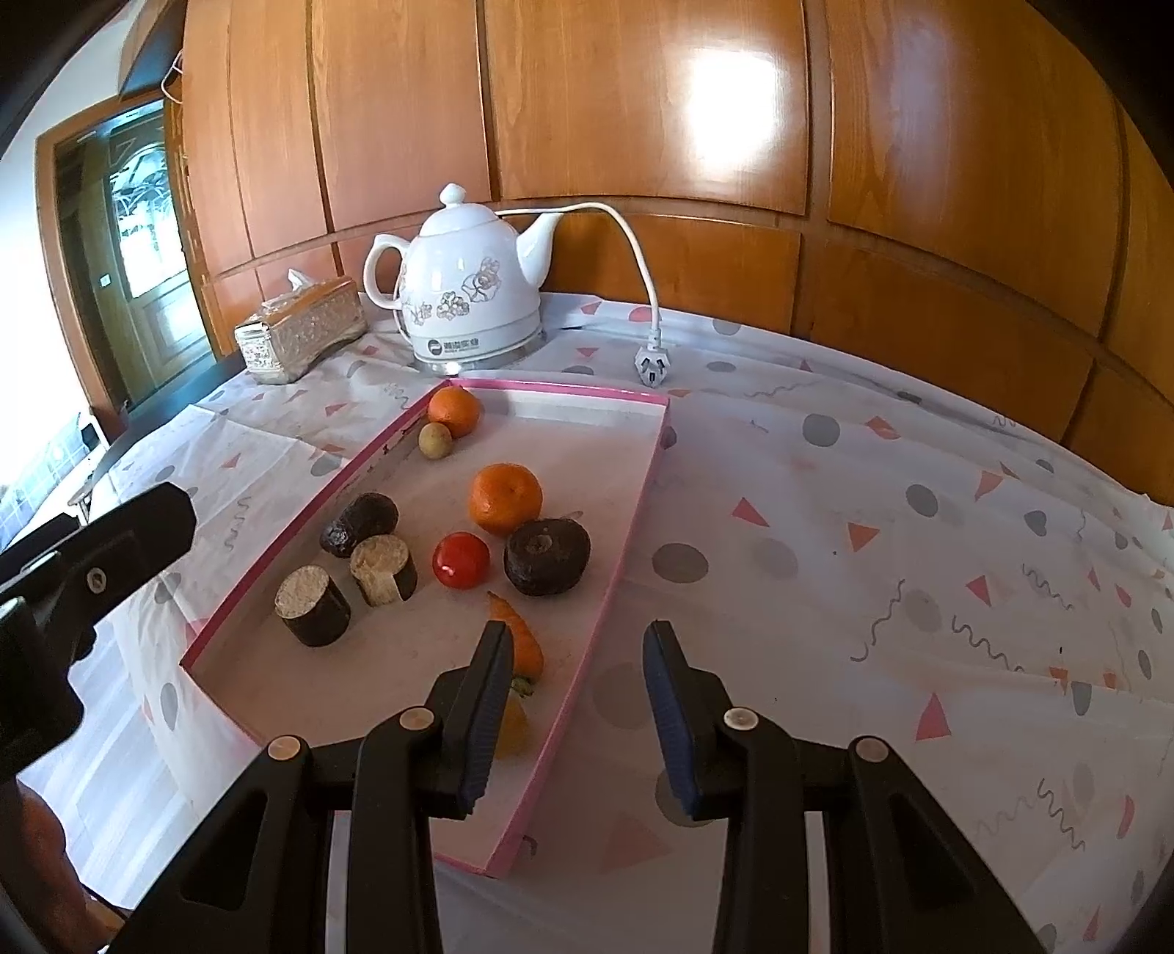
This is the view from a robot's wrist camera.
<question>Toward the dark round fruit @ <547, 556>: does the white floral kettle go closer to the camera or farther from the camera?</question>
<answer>closer</answer>
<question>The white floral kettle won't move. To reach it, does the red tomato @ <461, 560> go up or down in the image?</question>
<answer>up</answer>
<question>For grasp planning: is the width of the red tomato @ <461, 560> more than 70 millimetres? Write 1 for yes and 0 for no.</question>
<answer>0</answer>
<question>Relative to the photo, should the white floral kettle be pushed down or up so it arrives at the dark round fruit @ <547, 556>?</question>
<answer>down</answer>
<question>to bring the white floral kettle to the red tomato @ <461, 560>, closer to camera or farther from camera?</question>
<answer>closer</answer>
